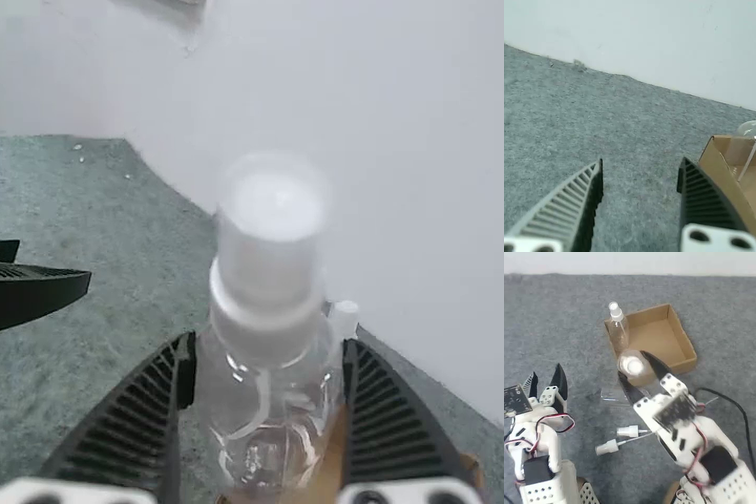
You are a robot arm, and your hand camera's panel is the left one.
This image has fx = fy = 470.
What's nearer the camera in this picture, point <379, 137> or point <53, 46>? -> Point <379, 137>
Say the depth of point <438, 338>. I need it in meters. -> About 0.594 metres
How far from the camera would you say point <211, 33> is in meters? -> About 0.659 metres
